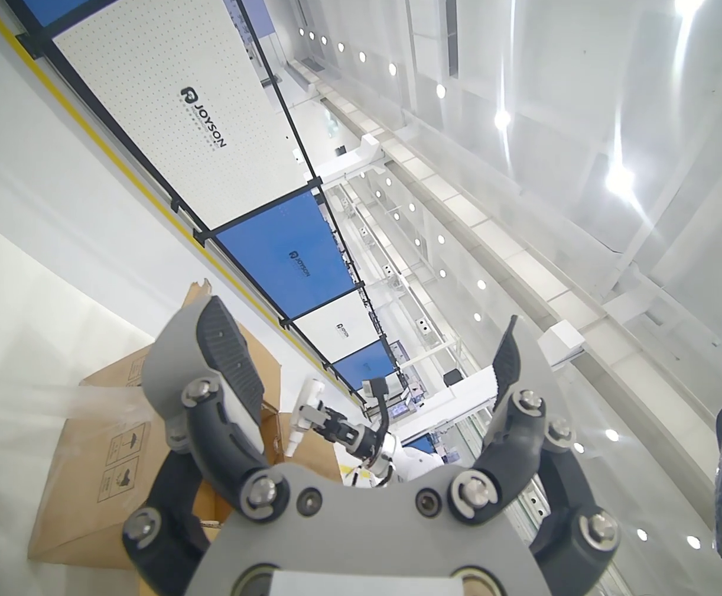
Query: Does the gap between the lens and pixel (664, 282) exceed 30ft?
Result: no
Query: What's farther from the viewpoint: pixel (614, 342) or pixel (275, 441)? Reply in plain English.
Result: Of pixel (614, 342) and pixel (275, 441), the more remote from the camera is pixel (614, 342).
Query: Could you estimate how far pixel (66, 472) is from the camera? Reply in plain English.
Result: The range from the camera to pixel (66, 472) is 1.0ft.
Query: State how much farther from the camera pixel (439, 161) is than pixel (623, 465). Reply in plain English.
Result: Pixel (439, 161) sits deeper in the scene than pixel (623, 465), by 7.0ft.
Query: So how far is pixel (275, 441) from pixel (614, 342)? Reply in plain English.
Result: The straight-line distance between pixel (275, 441) and pixel (614, 342) is 17.8ft.
